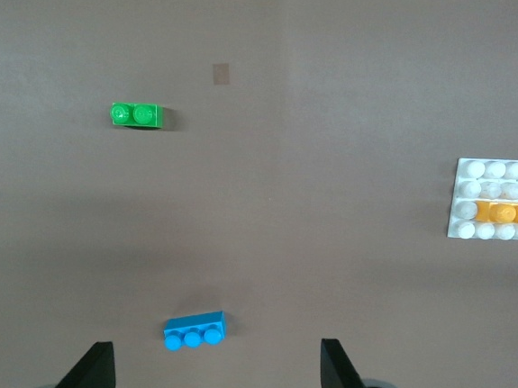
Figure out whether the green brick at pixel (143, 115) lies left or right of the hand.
left
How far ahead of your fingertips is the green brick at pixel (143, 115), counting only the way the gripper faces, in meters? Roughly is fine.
0.33
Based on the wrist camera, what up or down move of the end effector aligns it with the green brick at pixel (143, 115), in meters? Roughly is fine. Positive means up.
+0.17
